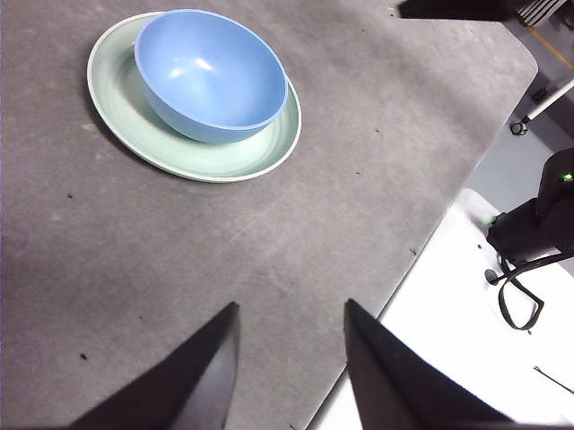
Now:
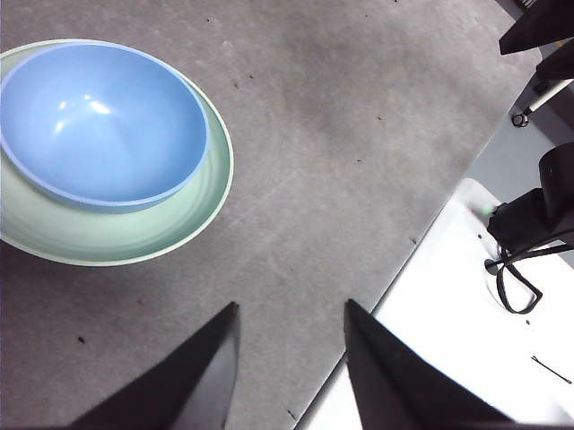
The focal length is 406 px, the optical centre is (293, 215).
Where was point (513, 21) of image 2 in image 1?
[508, 32]
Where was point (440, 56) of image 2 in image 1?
[437, 69]
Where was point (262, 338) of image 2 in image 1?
[263, 352]
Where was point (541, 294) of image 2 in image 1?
[542, 302]
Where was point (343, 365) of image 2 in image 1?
[345, 379]
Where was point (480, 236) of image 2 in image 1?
[479, 247]
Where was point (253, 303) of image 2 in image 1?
[254, 317]
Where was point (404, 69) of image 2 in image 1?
[402, 82]
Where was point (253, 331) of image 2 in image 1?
[254, 346]
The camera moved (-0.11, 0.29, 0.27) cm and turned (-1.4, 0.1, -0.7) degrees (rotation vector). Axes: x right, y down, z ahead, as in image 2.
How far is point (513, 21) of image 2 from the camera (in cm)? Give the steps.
Match in image 1: (508, 32)
Lens distortion: small
Without the rotation = (508, 32) rotated by (1.4, -0.1, 0.7) degrees = (512, 23)
Shift in y = 23 - 21 = 2 px, too small to triangulate
Estimated depth ≈ 79.1 cm
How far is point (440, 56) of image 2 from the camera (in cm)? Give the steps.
Match in image 1: (437, 69)
Lens distortion: small
Without the rotation = (437, 69) rotated by (1.4, -0.1, 0.7) degrees = (439, 60)
Shift in y = 60 - 56 = 4 px, too small to triangulate
Estimated depth ≈ 61.9 cm
